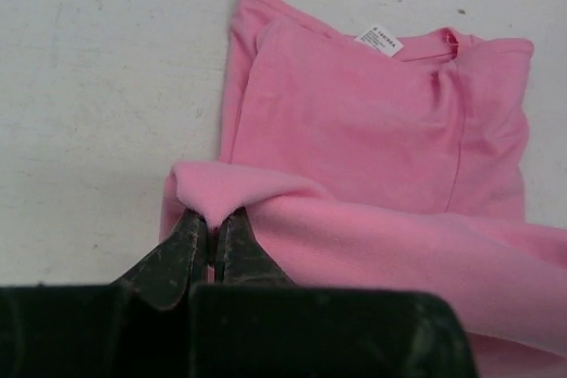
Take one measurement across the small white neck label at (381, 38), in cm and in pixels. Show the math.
Actual span ≈ 3.1 cm
Endpoints: (366, 31), (401, 48)
Apparent span = √((401 − 366)² + (48 − 31)²) = 39 px
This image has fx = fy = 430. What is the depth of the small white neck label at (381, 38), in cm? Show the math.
Distance from the camera = focal length × actual span / apparent span = 430 × 3.1 / 39 = 34.2 cm
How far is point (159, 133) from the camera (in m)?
0.308
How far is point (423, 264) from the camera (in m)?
0.161
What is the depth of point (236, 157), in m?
0.296
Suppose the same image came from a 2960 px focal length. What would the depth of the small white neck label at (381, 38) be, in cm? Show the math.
Distance from the camera = focal length × actual span / apparent span = 2960 × 3.1 / 39 = 235.3 cm
